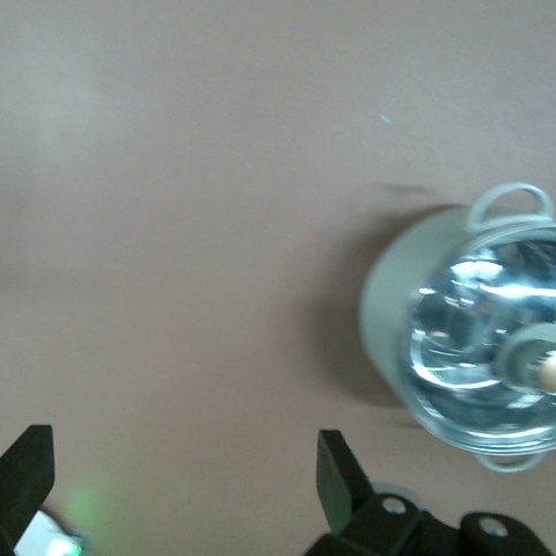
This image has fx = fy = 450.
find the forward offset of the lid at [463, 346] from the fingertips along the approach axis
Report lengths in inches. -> 12.6
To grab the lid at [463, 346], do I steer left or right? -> right
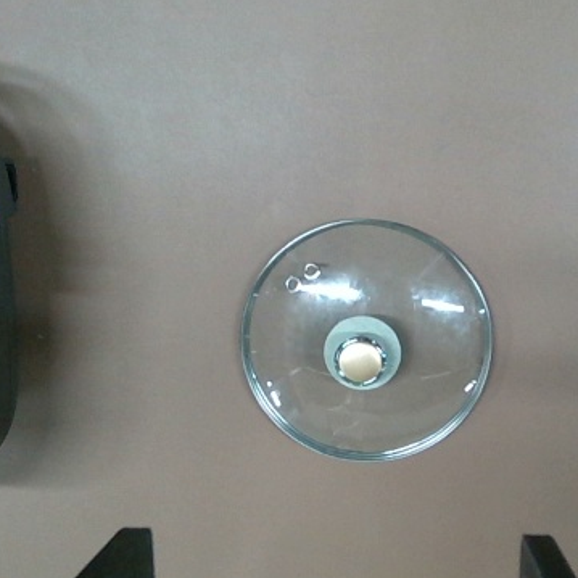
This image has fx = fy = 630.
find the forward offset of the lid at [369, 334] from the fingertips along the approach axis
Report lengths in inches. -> 15.6
